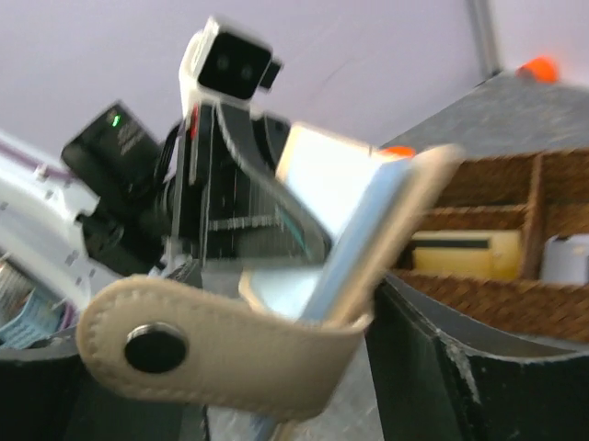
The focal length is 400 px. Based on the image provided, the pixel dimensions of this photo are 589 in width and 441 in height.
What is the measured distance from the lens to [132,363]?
0.068 meters

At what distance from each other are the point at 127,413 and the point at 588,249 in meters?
0.469

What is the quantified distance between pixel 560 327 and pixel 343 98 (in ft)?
1.877

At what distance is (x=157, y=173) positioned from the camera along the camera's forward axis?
29.2cm

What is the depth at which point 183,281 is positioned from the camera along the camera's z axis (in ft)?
0.371

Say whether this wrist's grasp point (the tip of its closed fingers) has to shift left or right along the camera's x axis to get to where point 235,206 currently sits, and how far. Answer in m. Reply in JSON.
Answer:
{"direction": "left", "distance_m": 0.029}

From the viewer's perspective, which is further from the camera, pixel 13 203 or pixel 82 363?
pixel 13 203

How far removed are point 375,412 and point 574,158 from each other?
0.340 meters

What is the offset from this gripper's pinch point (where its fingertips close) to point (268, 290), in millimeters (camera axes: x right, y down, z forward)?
(-8, 19, 57)

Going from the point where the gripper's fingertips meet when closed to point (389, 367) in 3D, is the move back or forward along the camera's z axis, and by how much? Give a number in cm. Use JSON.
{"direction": "back", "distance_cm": 4.8}

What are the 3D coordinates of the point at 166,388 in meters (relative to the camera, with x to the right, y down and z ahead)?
(-0.024, 0.032, 0.074)

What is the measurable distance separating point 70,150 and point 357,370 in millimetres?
348

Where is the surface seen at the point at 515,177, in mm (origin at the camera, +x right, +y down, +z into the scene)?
(262, -51, 475)

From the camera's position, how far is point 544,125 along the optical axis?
60.1cm

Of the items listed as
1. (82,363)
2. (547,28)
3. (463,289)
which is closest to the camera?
(82,363)

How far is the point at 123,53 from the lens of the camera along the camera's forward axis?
0.656 m

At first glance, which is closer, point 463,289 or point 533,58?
point 463,289

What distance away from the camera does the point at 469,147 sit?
64.2 cm

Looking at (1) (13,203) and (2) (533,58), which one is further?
(2) (533,58)

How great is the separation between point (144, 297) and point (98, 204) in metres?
0.286

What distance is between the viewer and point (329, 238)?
0.596ft

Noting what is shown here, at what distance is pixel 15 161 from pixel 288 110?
0.514 metres

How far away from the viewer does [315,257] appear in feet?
0.585

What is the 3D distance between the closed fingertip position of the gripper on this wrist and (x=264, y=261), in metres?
0.054

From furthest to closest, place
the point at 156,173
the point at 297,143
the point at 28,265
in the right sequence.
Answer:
the point at 28,265 > the point at 156,173 > the point at 297,143

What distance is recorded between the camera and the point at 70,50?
63.2 centimetres

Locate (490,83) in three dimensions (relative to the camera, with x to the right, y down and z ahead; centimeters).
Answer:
(37.2, -26.2, 76.4)
